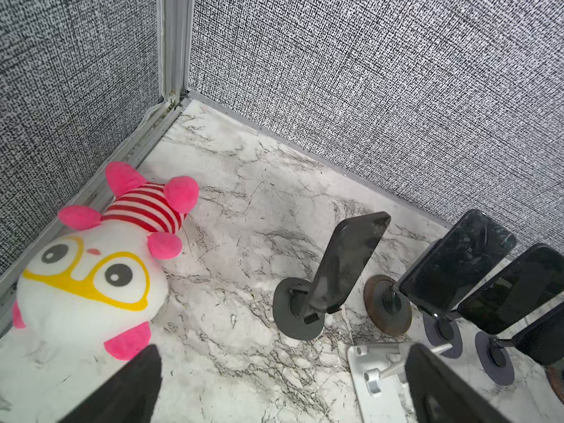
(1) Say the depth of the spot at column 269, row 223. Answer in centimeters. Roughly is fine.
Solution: About 42 cm.
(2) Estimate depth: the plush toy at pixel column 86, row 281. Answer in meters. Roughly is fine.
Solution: About 0.22 m.
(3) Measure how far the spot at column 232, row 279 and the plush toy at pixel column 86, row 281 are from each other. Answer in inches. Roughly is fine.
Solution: About 7 in.
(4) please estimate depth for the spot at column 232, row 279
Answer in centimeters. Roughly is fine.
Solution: About 35 cm.
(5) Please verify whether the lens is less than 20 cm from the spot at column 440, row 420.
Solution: Yes.
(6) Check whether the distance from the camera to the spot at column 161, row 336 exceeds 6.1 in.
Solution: Yes.
